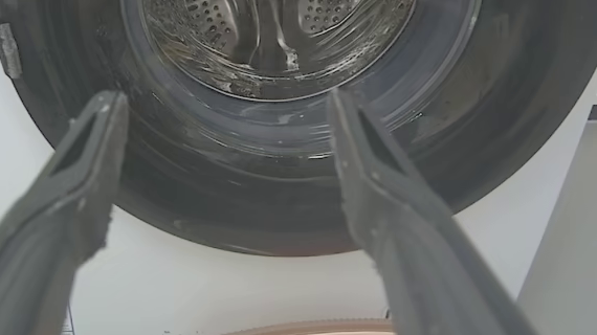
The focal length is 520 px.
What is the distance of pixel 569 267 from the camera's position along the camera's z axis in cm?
91.4

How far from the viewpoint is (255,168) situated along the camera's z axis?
501mm

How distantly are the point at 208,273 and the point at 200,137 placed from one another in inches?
7.24

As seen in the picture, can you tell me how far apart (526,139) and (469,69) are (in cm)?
8.1

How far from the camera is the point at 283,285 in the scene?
2.045 feet

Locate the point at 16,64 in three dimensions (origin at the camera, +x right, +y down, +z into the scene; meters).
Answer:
(-0.226, -0.080, 0.383)

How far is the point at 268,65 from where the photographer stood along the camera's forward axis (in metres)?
0.518

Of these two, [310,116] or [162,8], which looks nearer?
[162,8]

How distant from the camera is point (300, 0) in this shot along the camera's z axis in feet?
1.587

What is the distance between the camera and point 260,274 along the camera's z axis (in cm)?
61.0

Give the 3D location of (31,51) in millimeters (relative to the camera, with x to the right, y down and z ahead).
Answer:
(-214, -90, 383)

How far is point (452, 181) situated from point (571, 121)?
0.148m

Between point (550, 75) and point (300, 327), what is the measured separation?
1.130 feet

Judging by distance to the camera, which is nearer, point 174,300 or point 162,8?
point 162,8

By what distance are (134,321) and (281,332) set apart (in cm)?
18.3

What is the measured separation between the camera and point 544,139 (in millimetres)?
482

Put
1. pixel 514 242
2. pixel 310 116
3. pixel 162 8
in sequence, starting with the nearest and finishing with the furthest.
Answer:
pixel 162 8 < pixel 310 116 < pixel 514 242

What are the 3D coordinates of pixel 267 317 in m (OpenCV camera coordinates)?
(-0.040, 0.175, 0.651)

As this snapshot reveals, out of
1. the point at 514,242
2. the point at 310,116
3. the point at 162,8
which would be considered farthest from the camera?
the point at 514,242

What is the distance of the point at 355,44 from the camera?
20.57 inches

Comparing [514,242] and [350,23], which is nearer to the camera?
[350,23]

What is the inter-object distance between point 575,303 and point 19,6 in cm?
85.6

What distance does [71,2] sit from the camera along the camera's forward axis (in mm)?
376
